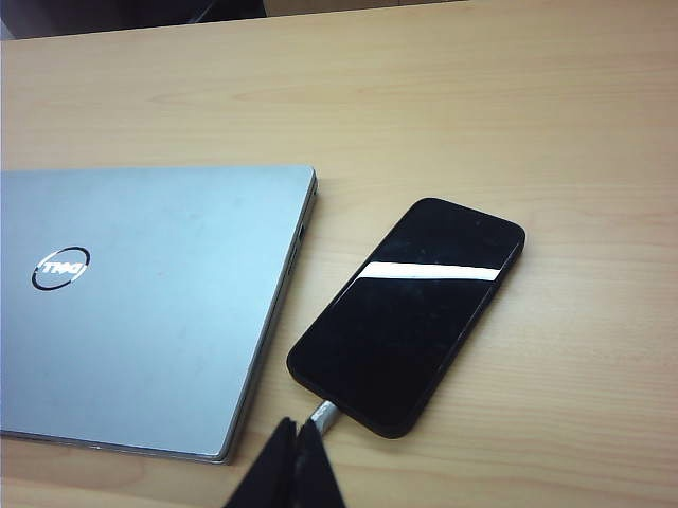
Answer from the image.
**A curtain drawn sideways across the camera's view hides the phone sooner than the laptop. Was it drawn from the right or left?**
right

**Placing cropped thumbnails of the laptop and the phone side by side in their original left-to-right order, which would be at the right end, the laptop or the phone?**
the phone

